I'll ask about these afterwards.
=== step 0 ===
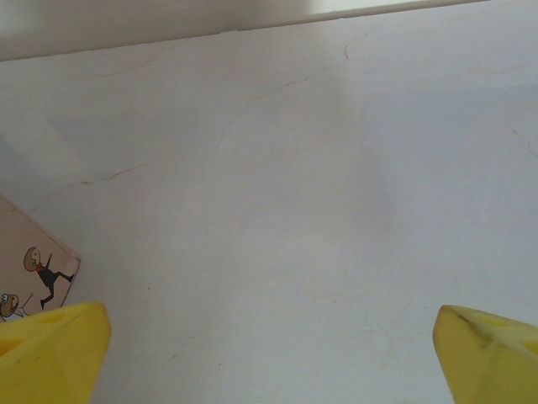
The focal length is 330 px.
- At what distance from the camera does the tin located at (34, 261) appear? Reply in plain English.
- The distance from the camera to the tin located at (34, 261) is 7.0 in.
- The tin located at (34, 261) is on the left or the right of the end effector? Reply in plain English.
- Relative to the gripper, the tin located at (34, 261) is on the left.
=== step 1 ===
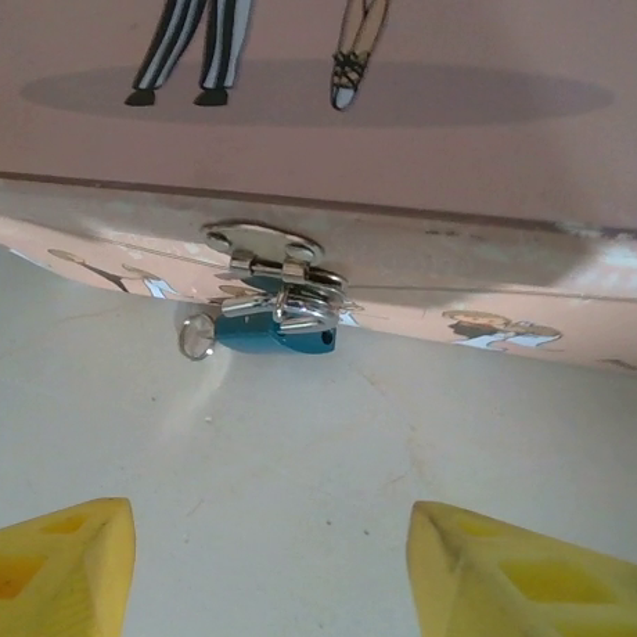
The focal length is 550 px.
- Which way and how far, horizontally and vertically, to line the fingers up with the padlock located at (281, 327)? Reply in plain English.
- The end effector points straight at the padlock located at (281, 327) after shifting 0.1 in to the right and 0.5 in up.
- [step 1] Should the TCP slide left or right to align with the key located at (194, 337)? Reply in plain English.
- The key located at (194, 337) is positioned to the gripper's left.
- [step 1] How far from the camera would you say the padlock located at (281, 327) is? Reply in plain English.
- From where the picture was taken, the padlock located at (281, 327) is about 5.2 in away.
